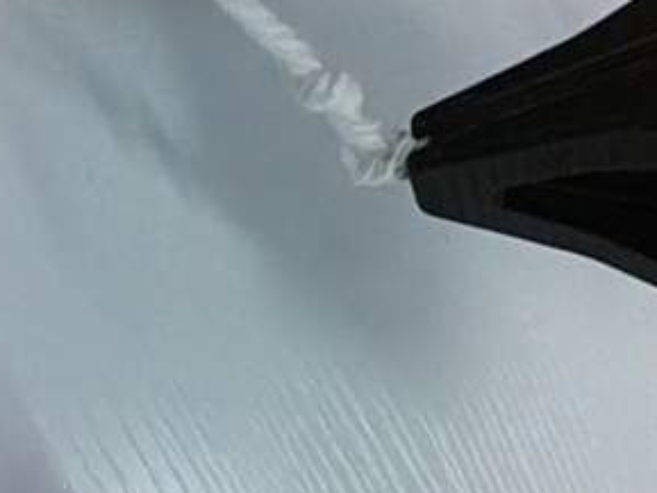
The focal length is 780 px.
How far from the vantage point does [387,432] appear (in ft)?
0.622

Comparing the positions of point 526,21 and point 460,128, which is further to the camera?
point 526,21

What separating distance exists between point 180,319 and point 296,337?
0.029 m

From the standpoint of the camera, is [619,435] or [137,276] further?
[619,435]

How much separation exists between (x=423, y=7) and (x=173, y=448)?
0.148 m

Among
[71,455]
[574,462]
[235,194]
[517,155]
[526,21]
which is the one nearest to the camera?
[517,155]

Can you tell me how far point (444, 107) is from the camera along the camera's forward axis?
129 millimetres

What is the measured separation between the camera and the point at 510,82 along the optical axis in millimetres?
123

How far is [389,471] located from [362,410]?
17 mm

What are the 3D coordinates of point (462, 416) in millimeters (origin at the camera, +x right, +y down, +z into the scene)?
(36, 45, 201)

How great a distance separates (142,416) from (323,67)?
10.4 cm

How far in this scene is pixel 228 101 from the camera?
19.0 cm

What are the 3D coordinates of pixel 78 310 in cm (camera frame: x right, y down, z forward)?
(-5.4, 1.4, 16.2)

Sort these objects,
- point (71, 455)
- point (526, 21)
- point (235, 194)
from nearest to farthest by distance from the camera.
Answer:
point (71, 455)
point (235, 194)
point (526, 21)

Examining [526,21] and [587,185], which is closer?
[587,185]

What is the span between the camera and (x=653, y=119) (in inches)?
4.11

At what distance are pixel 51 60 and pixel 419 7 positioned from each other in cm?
11.3

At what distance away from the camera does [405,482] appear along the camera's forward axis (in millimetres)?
188

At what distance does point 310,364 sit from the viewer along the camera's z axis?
18.4cm

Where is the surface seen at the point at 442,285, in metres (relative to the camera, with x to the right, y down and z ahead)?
(0.031, 0.010, 0.207)

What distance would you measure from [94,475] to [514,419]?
0.115 meters

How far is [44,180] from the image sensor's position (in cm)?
16.4

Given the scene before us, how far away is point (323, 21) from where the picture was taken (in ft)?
0.690
